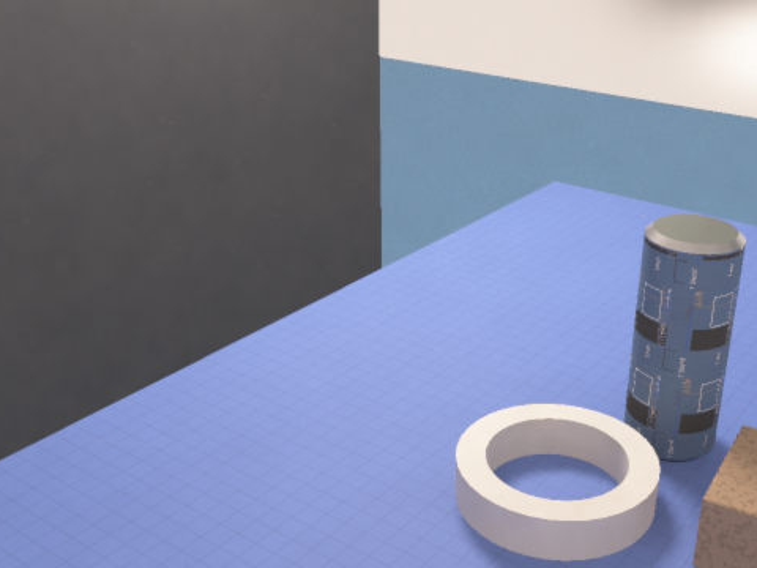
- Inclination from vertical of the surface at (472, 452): 90 degrees
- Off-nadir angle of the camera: 66 degrees
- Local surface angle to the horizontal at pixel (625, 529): 90 degrees
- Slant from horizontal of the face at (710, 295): 90 degrees
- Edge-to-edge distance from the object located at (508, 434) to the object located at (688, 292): 0.4 inches
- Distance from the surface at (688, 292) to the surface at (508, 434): 5.0 inches
